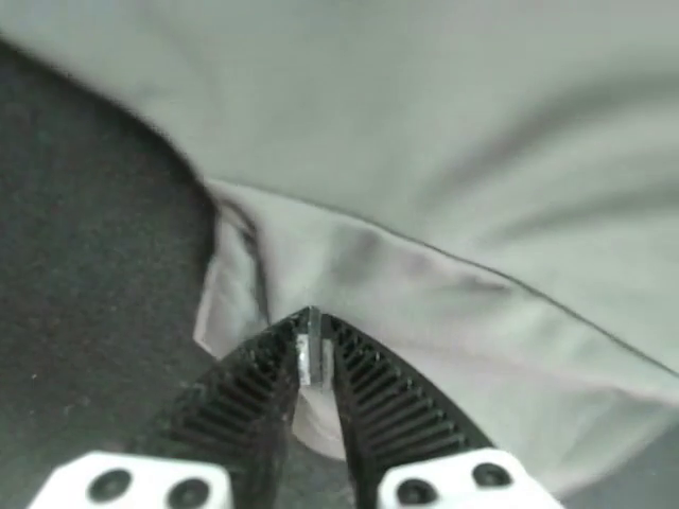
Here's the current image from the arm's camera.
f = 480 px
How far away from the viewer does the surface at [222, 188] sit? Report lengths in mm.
127
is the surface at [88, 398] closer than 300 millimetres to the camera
yes
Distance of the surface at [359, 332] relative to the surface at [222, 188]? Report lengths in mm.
52
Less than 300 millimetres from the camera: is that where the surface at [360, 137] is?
yes
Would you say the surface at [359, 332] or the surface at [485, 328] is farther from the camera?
surface at [485, 328]
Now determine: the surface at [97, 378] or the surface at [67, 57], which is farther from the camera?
surface at [97, 378]
